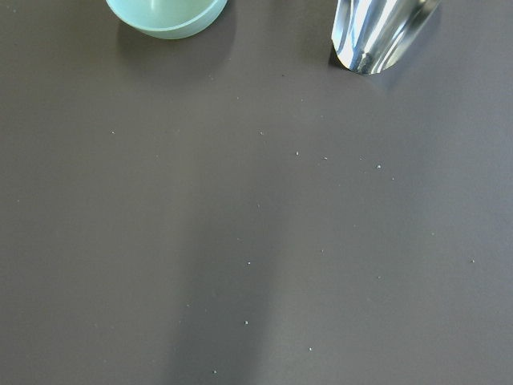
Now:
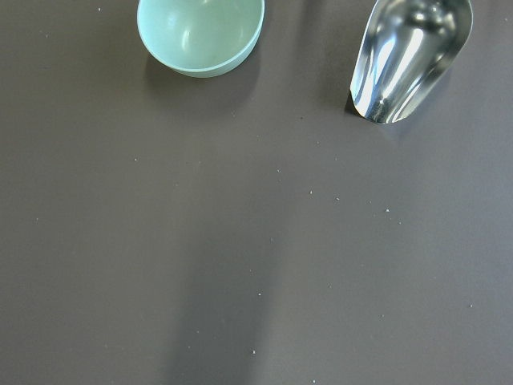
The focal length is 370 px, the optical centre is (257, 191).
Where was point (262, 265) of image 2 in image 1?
[250, 232]
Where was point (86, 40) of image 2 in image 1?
[53, 12]
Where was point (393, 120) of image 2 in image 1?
[380, 70]
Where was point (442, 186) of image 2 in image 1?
[436, 136]
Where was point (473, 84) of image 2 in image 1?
[464, 25]
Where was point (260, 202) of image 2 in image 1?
[245, 167]
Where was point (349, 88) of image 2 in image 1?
[332, 40]
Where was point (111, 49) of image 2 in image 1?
[79, 19]
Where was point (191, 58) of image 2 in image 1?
[163, 21]
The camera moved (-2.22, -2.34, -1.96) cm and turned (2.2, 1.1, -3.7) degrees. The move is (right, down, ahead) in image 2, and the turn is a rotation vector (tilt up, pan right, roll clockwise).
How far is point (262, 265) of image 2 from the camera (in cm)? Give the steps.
Same point in image 1: (250, 232)
Lens distortion: small
With the camera's turn undone = (250, 232) rotated by (-2.2, -1.1, 3.7) degrees = (240, 246)
Shift in x = 240 − 262 = -22 px
Pixels from centre = 240 − 257 = -17 px
Depth = (focal length × move right − pixels from centre × move ahead) ÷ shift = (370 × (-2.22) − (-17) × (-1.96)) ÷ (-22) = (-821.4 − 33.32) ÷ (-22) = -854.72 ÷ (-22) = 38.9 cm
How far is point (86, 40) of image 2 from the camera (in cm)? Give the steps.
Same point in image 1: (53, 12)
Lens distortion: small
With the camera's turn undone = (53, 12) rotated by (-2.2, -1.1, 3.7) degrees = (59, 15)
Shift in x = 59 − 86 = -27 px
Pixels from centre = 59 − 257 = -198 px
Depth = (focal length × move right − pixels from centre × move ahead) ÷ shift = (370 × (-2.22) − (-198) × (-1.96)) ÷ (-27) = (-821.4 − 388.08) ÷ (-27) = -1209.48 ÷ (-27) = 44.8 cm
